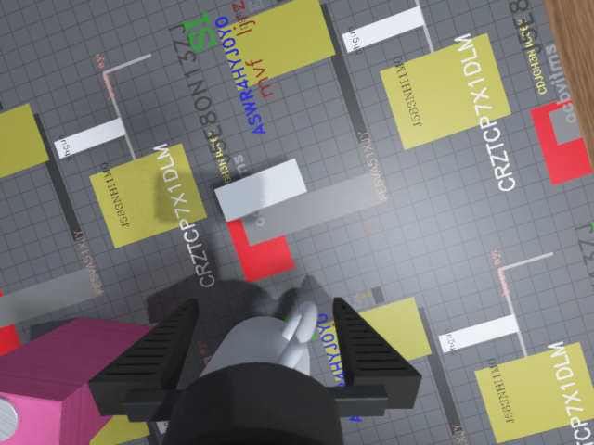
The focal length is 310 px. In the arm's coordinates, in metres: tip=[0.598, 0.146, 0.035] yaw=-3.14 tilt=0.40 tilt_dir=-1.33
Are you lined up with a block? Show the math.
Block: at (261, 190)
Where the gripper would land: (279, 276)
Gap right in the image ≈ -0.010 m
Gap up in the image ≈ 0.065 m
Image right, in the arm's axes = (cos(yaw), sin(yaw)) = (cos(-3.14), sin(-3.14)) = (-1.000, -0.002)
Image up, in the arm's axes = (-sin(yaw), cos(yaw)) = (0.002, -1.000)
Move = gap right × image right + gap up × image up = -0.010 × (-1.000, -0.002) + 0.065 × (0.002, -1.000) = (0.010, -0.065) m
Target = tip + move = (0.598, 0.146) + (0.010, -0.065) = (0.608, 0.081) m
Distance to move = √(0.010² + (-0.065)²) = 0.066 m
Lined up (within 0.02 m)? 0.066 ≥ 0.02, so no
